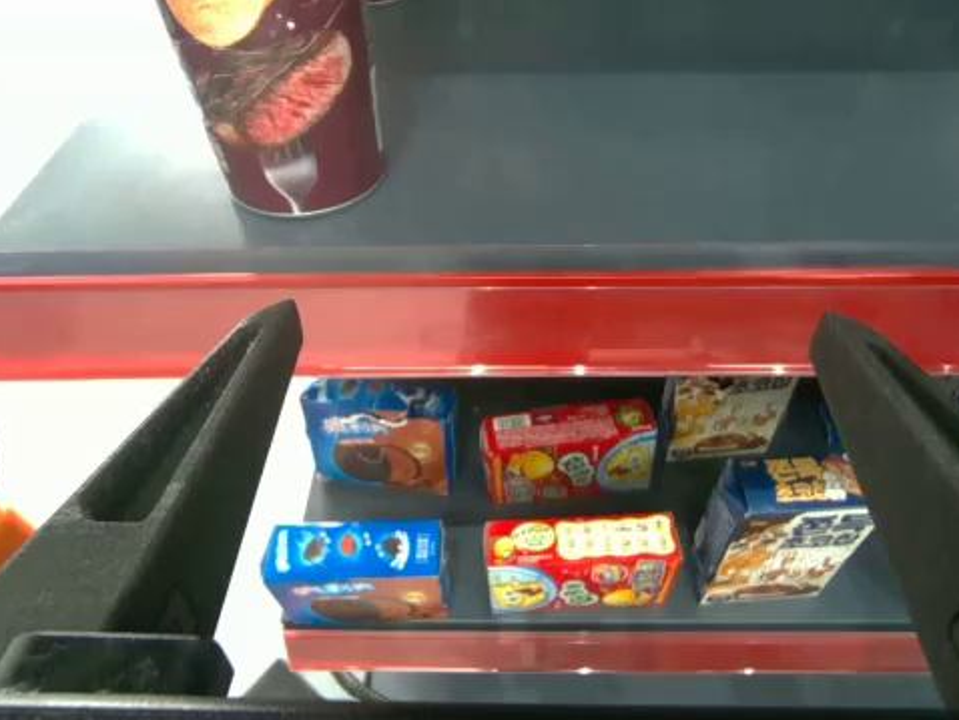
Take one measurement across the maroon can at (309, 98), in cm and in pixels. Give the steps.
Physical size ≈ 5.8 cm
Endpoints: (203, 110), (371, 91)
Size in pixels = √((371 - 203)² + (110 - 91)²) = 169 px
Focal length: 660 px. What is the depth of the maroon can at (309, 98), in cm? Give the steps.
Depth = focal length × physical size / size in pixels = 660 × 5.8 / 169 = 22.7 cm
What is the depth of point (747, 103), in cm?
30.3
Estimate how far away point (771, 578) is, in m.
0.52
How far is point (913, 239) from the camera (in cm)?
24.0
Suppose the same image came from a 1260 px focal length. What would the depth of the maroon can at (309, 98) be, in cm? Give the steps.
Depth = focal length × physical size / size in pixels = 1260 × 5.8 / 169 = 43.2 cm
